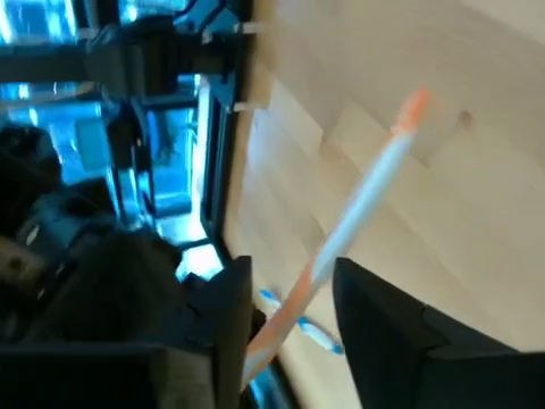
What left-right shift would put the TCP in line with the blue-and-white toothbrush near <311, 328>? Report lengths in cm. No need to be exact. Count right as positive.
+6

Is the blue-and-white toothbrush near <311, 328> beyond where the jaws end up after a 50 cm advance along their pointing direction?
no

Up or down in my own frame, to aim at the blue-and-white toothbrush near <311, 328>?
down

